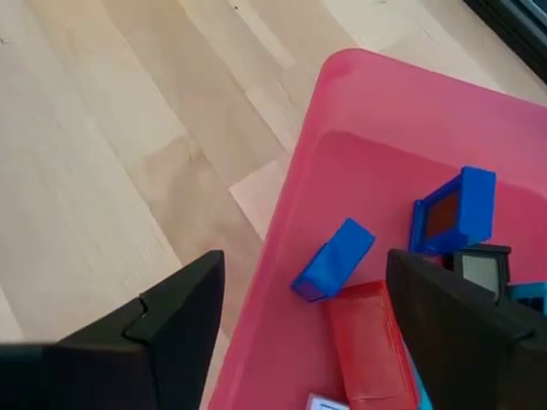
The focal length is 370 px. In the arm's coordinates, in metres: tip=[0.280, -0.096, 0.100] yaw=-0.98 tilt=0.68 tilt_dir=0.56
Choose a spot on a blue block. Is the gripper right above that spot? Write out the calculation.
Blue block: pixel (334, 259)
Where the gripper would land: (287, 295)
Gap right in the picture ≈ 0.017 m
Gap up in the picture ≈ 0.011 m
Picture right, in the arm's axes = (cos(yaw), sin(yaw)) = (cos(-0.98), sin(-0.98)) = (0.557, -0.830)
Picture up, in the arm's axes = (-sin(yaw), cos(yaw)) = (0.830, 0.557)
Move = gap right · picture right + gap up · picture up = 0.017 · (0.557, -0.830) + 0.011 · (0.830, 0.557) = (0.019, -0.008) m
Target = tip + move = (0.280, -0.096) + (0.019, -0.008) = (0.299, -0.104) m
Length of the move = √(0.019² + (-0.008)²) = 0.021 m
Lined up (within 0.02 m)? 0.021 ≥ 0.02, so no
